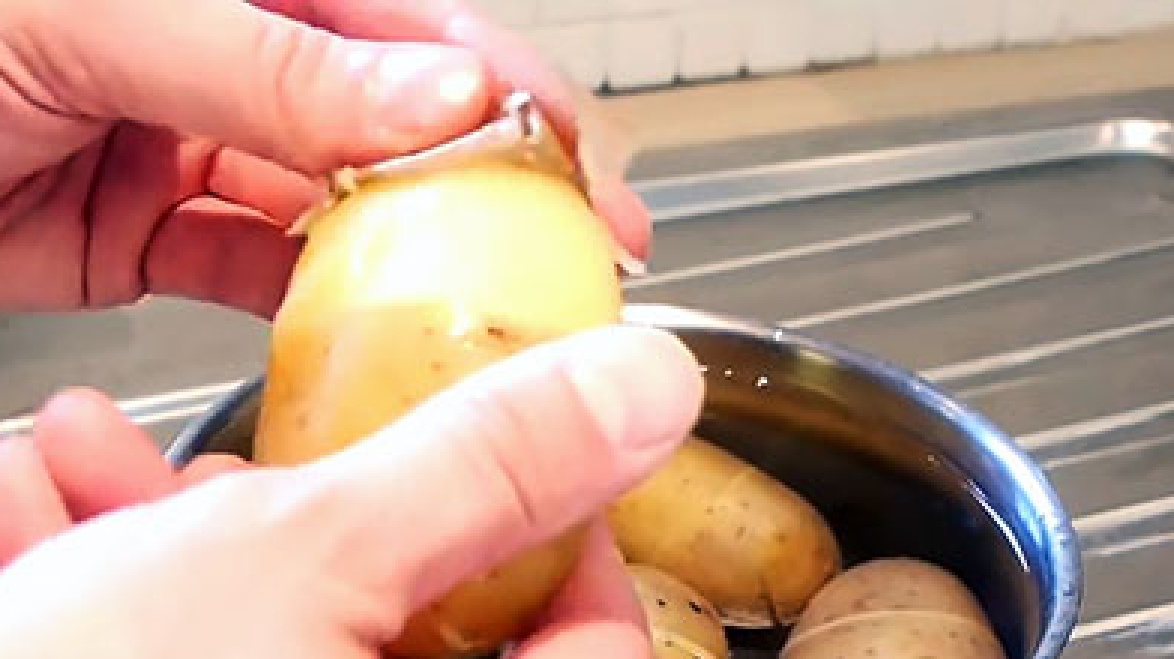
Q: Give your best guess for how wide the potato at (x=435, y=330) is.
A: 2.4 inches
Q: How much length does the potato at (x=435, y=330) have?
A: 3.5 inches
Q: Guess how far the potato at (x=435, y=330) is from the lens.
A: 21.4 inches
